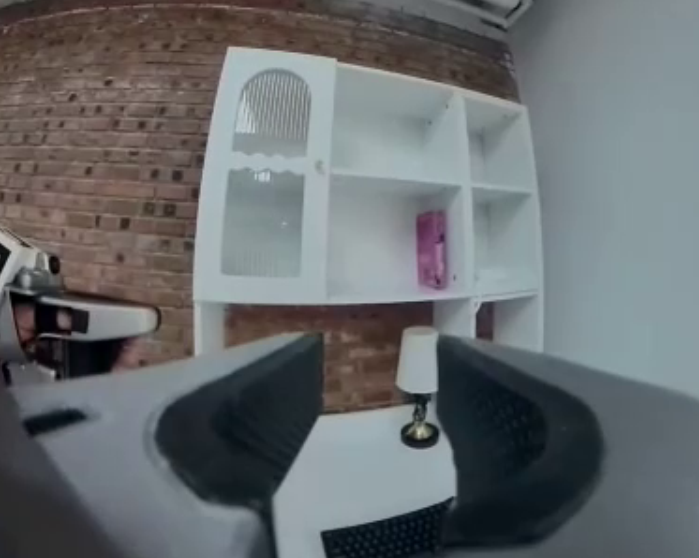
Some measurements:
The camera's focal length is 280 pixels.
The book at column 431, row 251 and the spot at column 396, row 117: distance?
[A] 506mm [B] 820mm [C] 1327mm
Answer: [A] 506mm
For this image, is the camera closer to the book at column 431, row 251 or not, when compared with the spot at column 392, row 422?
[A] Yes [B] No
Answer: [A] Yes
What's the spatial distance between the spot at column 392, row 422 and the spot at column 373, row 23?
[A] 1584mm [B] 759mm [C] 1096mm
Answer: [A] 1584mm
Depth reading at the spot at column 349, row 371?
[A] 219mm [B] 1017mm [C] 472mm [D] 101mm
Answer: [B] 1017mm
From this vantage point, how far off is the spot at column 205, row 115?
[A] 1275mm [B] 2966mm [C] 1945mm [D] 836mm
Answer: [D] 836mm
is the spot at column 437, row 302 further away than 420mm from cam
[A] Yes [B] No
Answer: [A] Yes
